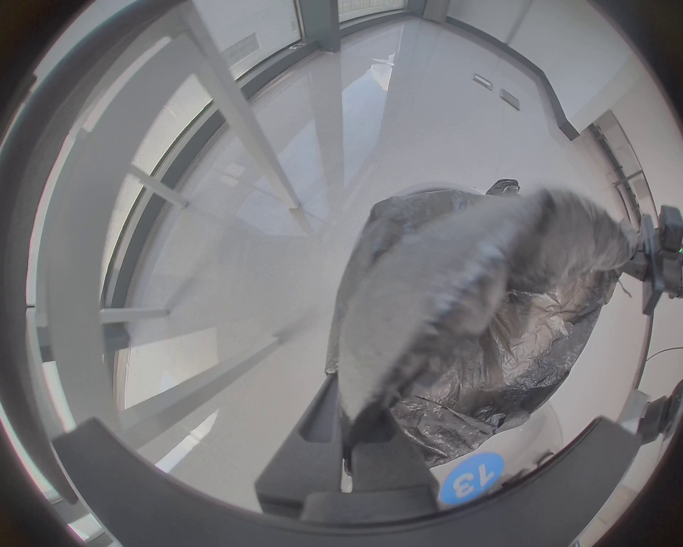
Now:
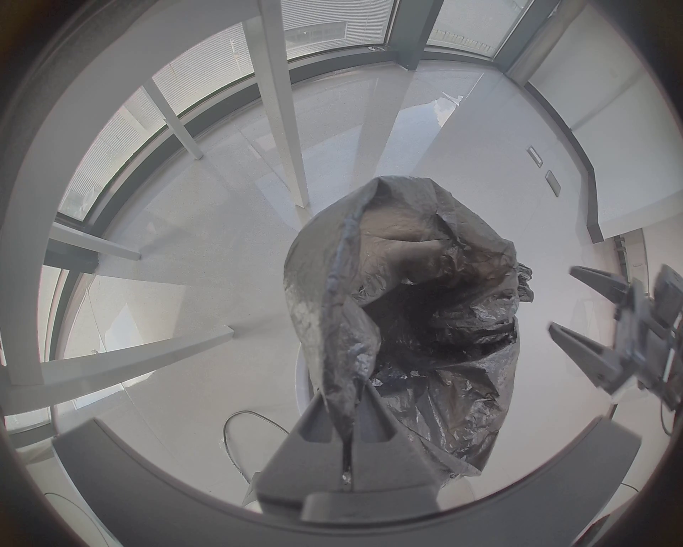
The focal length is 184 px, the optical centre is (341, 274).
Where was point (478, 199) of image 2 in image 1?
[445, 140]
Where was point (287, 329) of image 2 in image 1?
[325, 316]
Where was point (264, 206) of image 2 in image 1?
[261, 221]
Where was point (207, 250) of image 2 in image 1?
[227, 279]
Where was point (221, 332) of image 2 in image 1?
[268, 342]
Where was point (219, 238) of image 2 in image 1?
[233, 264]
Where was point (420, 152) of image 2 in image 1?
[376, 120]
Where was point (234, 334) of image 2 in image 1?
[280, 341]
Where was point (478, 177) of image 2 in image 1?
[437, 121]
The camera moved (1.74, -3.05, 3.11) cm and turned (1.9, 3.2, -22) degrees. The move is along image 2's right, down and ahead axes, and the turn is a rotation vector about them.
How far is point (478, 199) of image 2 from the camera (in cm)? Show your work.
Same point in image 1: (445, 140)
Lens distortion: too large to triangulate
Depth ≈ 44.4 cm
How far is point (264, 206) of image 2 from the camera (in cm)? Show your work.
Same point in image 1: (261, 221)
Lens distortion: too large to triangulate
Depth ≈ 38.7 cm
